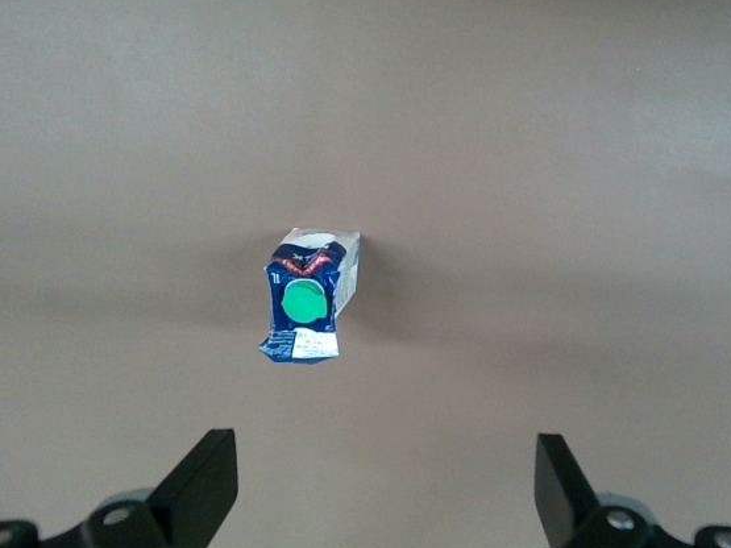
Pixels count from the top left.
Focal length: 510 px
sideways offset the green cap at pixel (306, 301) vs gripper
80 millimetres left.
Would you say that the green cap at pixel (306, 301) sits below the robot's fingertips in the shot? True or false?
False.
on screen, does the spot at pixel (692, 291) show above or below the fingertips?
Above.
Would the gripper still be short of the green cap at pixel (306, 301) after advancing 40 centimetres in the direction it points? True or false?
False.
